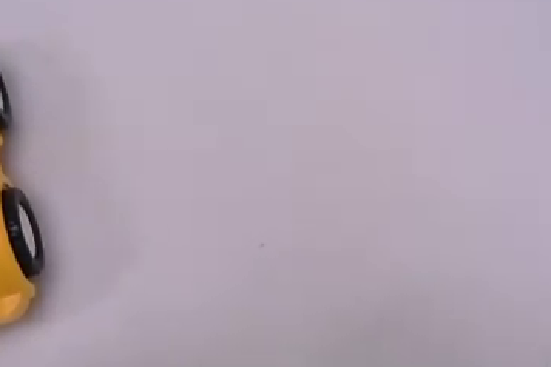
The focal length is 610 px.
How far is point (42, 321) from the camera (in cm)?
17.9
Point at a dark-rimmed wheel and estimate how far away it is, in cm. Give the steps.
Position in the image: (17, 212)
Opposite edges: (11, 186), (35, 276)
Span in pixels = √((35 - 11)² + (276 - 186)²) = 93 px
Actual span ≈ 2.5 cm
Distance = focal length × actual span / span in pixels = 610 × 2.5 / 93 = 16.4 cm
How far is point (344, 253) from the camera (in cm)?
19.2
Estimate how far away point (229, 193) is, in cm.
19.5
